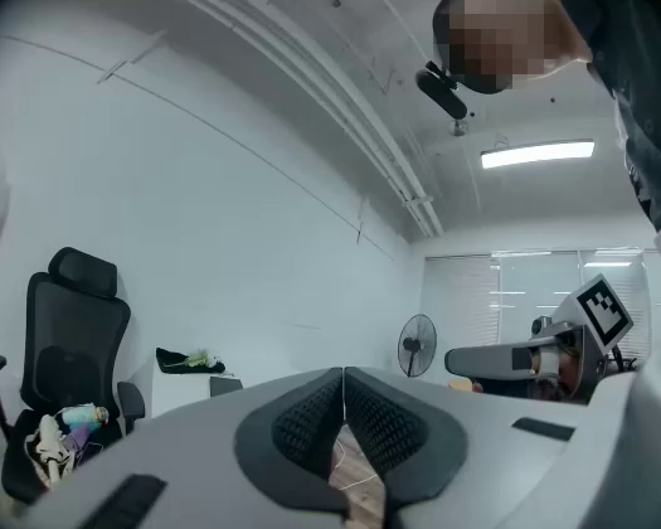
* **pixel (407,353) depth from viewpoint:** 2.11m.
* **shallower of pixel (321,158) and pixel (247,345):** Pixel (247,345).
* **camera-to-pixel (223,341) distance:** 1.02m.
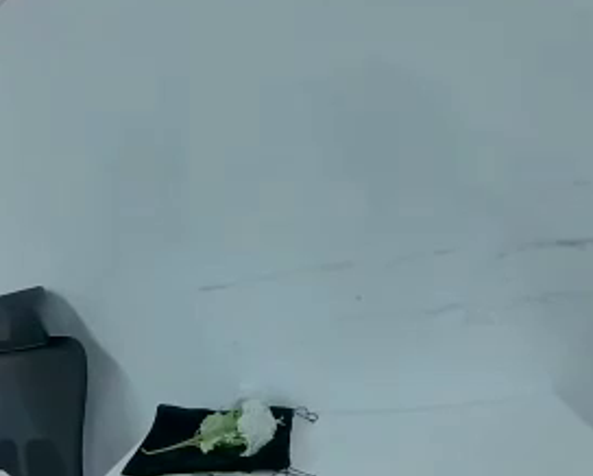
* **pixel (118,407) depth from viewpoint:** 0.72m.
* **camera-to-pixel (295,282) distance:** 0.66m.
